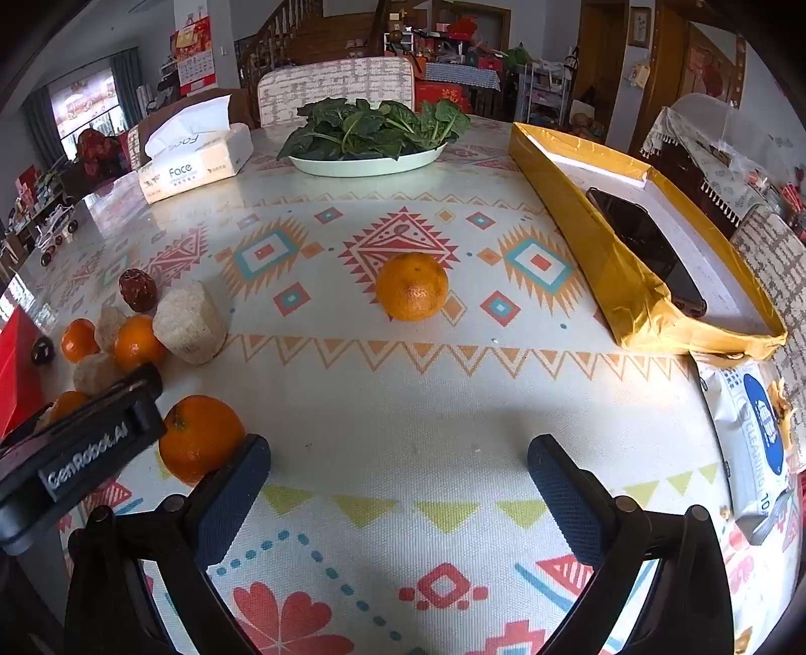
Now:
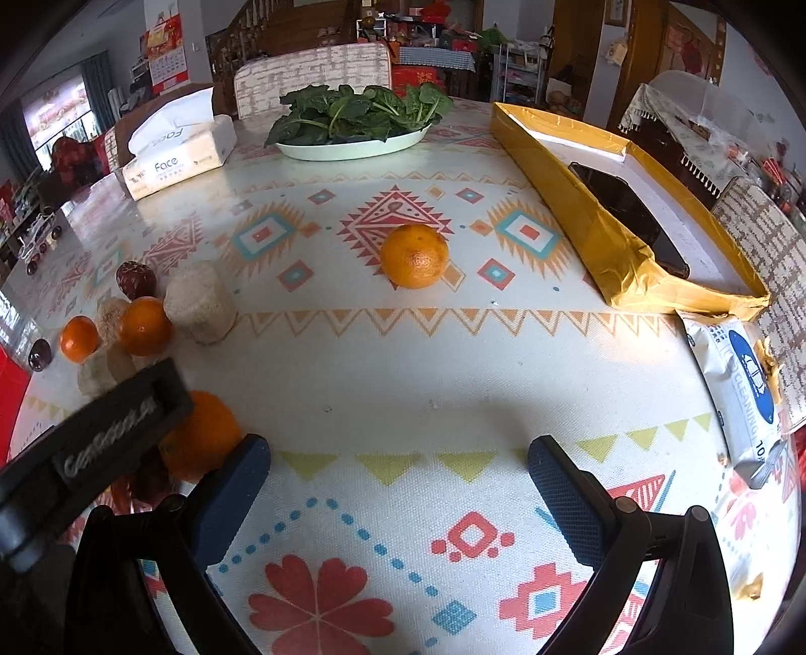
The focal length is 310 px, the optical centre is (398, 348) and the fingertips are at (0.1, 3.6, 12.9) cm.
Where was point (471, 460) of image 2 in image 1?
[449, 511]
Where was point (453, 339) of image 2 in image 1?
[446, 379]
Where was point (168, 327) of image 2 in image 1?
[157, 345]
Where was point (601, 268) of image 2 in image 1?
[613, 305]
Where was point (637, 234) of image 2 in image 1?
[654, 267]
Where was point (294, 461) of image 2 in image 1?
[271, 493]
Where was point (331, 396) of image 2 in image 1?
[313, 431]
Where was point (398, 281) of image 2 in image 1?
[393, 313]
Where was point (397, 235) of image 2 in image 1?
[395, 263]
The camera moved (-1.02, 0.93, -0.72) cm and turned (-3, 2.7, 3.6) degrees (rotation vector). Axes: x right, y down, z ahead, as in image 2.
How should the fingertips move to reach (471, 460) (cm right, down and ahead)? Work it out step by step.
In image 1: (449, 511)
Lens distortion: too large to triangulate
Depth ≈ 11.2 cm
Right of the camera ≈ 2.8 cm
Down from the camera ≈ 4.4 cm
From the fingertips = (right, down, depth) - fingertips = (2.8, 4.4, 11.2) - (0.1, 3.6, 12.9) = (2.7, 0.8, -1.7) cm
Between the fingers? maybe
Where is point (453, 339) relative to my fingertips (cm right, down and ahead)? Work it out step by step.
In image 1: (446, 379)
Lens distortion: small
Corrected for the turn = (446, 379) rotated by (3, -2.7, -3.6) degrees = (432, 360)
Disparity in x = 432 - 453 = -21 px
Pixels from centre = 432 - 398 = 34 px
Depth = (focal length × move right - pixels from centre × move ahead) / disparity = (310 × (-1.02) - 34 × (-0.72)) / (-21) = (-316.2 - (-24.48)) / (-21) = -291.72 / (-21) = 13.9 cm
Right of the camera = (x - centre x) × depth / focal length = (453 - 398) × 13.9 / 310 = 2.5 cm
Down from the camera = (y - centre y) × depth / focal length = (339 - 348) × 13.9 / 310 = -0.4 cm
From the fingertips = (right, down, depth) - fingertips = (2.5, -0.4, 13.9) - (0.1, 3.6, 12.9) = (2.4, -4.0, 1.0) cm
Between the fingers? no
